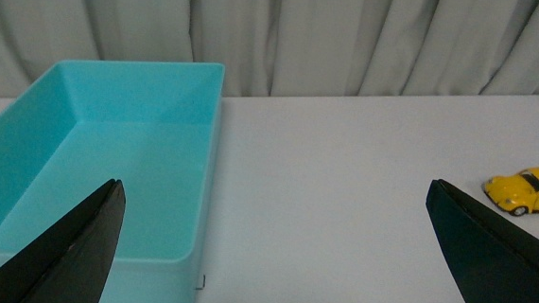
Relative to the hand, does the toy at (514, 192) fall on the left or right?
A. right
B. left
A
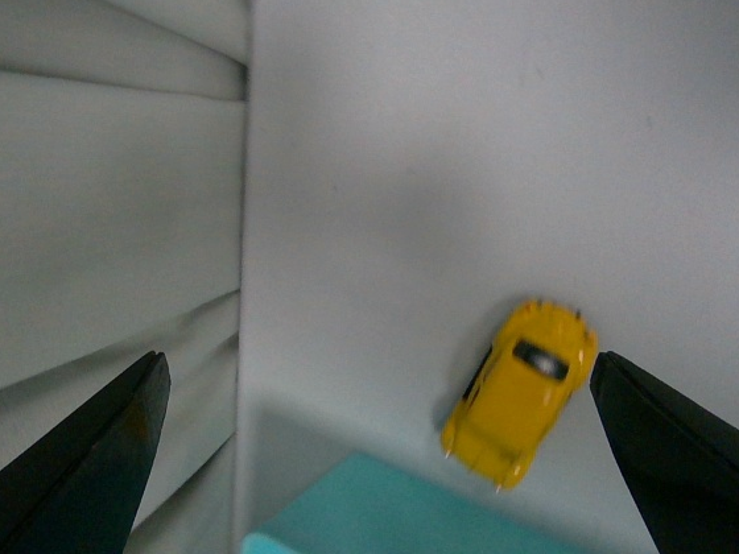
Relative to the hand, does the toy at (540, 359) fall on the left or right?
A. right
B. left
A
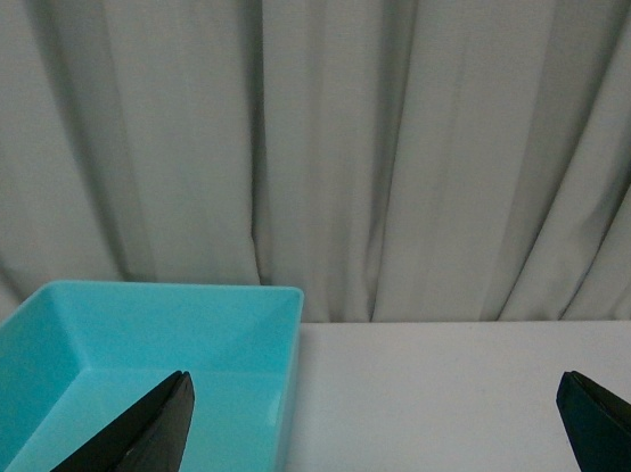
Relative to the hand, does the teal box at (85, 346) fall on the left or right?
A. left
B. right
A
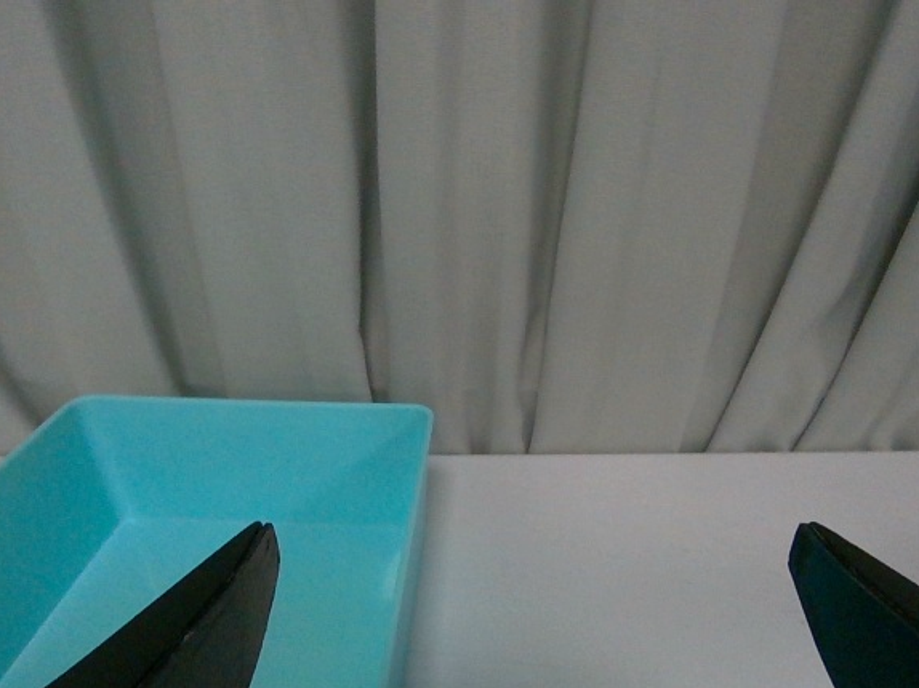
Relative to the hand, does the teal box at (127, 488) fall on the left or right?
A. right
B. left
B
